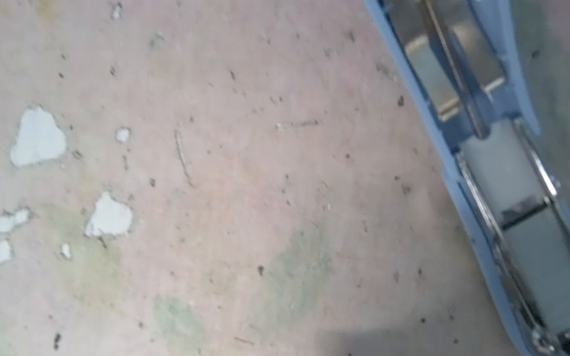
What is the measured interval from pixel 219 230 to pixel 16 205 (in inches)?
2.85

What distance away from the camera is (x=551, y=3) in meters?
0.10

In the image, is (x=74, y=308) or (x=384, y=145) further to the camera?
(x=74, y=308)

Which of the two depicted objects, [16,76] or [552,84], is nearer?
[552,84]

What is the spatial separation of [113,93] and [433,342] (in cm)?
12.2

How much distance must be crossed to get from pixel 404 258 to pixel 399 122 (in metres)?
0.04

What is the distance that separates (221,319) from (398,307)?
54mm

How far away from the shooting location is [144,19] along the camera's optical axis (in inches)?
5.43

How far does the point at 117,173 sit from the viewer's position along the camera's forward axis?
137 mm

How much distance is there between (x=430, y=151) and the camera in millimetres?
109

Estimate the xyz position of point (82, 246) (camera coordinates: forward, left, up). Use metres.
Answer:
(0.139, 0.064, -0.022)

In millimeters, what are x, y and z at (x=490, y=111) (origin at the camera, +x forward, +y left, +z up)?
(90, -49, 15)

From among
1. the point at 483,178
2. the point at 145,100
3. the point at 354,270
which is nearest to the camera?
the point at 483,178

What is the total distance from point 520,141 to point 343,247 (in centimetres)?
5.3

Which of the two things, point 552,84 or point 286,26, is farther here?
point 286,26

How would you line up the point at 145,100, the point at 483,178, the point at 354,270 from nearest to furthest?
1. the point at 483,178
2. the point at 354,270
3. the point at 145,100

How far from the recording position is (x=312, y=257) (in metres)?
0.12

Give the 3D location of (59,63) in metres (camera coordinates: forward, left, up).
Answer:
(0.146, 0.071, 0.033)

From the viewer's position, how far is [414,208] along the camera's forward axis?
0.11m

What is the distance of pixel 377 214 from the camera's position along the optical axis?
11.2cm

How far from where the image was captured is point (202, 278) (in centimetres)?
12.6

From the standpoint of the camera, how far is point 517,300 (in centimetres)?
9.1

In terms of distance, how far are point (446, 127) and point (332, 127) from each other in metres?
0.04
